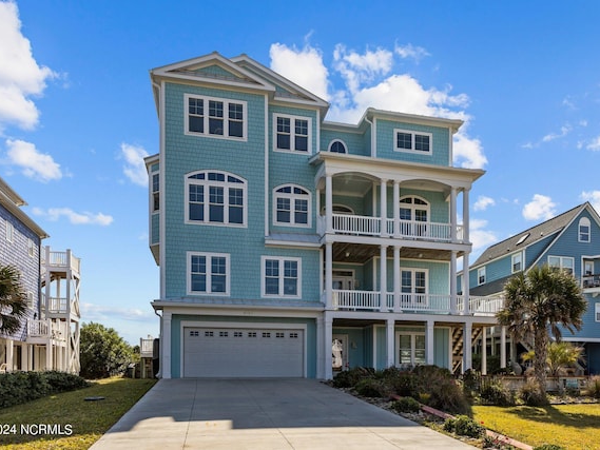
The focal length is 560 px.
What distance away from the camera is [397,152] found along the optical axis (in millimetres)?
26571

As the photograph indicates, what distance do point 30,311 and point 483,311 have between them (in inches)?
914

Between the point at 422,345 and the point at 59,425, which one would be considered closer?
the point at 59,425

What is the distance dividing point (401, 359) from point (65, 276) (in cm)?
2179

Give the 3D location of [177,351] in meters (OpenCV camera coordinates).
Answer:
(-4.92, 5.10, 22.78)

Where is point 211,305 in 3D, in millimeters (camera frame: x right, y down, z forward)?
(-3500, 3170, 22339)

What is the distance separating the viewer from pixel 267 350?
78.4ft

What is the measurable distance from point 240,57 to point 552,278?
1607 centimetres

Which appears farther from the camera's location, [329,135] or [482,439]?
[329,135]

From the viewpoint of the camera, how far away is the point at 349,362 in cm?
2643

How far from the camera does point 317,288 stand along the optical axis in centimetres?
2472

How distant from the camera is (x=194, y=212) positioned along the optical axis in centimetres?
2368

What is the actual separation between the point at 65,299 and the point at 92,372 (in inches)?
337

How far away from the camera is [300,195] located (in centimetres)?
2531

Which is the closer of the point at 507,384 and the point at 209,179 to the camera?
the point at 507,384

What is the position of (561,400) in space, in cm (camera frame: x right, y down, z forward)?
(940, 633, 1995)

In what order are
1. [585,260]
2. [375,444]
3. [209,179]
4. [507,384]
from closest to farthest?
[375,444] → [507,384] → [209,179] → [585,260]

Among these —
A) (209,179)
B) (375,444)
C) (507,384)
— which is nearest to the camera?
(375,444)

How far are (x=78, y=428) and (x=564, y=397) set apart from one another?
56.0 feet

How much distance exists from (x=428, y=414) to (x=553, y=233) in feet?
74.9

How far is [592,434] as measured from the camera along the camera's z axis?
1423cm

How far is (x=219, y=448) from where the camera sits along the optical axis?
9.92 meters

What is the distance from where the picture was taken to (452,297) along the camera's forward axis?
2481cm
